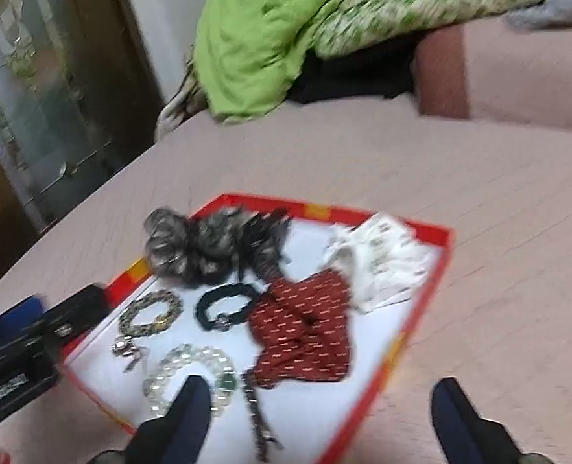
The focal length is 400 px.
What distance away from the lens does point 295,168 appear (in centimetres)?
56.6

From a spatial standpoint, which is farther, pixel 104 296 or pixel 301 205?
pixel 301 205

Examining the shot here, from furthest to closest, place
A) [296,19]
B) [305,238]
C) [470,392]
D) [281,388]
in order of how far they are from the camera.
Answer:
[296,19] > [305,238] > [281,388] > [470,392]

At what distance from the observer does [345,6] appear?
709mm

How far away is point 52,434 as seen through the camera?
265 mm

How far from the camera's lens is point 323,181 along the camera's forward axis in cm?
51.2

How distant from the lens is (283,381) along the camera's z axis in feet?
0.838

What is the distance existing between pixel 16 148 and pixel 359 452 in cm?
110.4

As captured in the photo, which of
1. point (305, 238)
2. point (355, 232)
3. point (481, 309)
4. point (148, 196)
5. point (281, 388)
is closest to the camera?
point (281, 388)

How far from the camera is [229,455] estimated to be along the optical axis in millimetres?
216

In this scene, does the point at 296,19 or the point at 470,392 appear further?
the point at 296,19

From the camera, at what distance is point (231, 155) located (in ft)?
2.185

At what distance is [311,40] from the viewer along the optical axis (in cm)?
76.2

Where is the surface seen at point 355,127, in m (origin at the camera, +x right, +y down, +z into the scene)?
(0.114, -0.178, 0.649)

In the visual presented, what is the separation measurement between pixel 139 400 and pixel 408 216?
313 millimetres

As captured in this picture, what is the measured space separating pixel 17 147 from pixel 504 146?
3.668 ft

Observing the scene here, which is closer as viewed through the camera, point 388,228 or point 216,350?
point 216,350

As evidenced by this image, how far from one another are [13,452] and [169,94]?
1.239 meters

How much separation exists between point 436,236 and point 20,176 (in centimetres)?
105.4

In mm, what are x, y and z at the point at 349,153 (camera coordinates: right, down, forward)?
(91, -115, 567)

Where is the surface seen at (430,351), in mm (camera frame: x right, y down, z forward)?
(101, 83, 258)

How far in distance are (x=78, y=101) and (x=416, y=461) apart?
122.4 cm

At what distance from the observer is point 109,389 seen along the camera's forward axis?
0.285 meters
